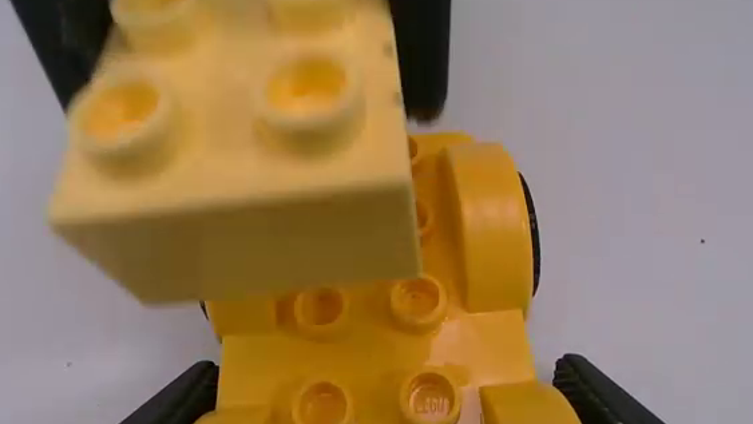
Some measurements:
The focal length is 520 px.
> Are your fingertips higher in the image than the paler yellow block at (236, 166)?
no
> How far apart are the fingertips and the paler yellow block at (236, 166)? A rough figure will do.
61 mm
